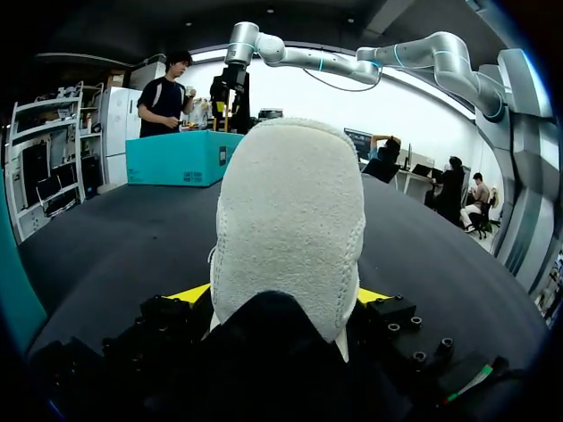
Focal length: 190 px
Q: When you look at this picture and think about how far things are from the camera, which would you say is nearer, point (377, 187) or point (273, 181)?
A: point (273, 181)
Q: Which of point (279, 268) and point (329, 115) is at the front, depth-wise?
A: point (279, 268)
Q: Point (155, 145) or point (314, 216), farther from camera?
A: point (155, 145)
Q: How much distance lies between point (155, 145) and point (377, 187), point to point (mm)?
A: 750 millimeters
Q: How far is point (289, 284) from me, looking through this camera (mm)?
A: 65 millimeters
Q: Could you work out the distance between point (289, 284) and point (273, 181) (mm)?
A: 38 millimeters
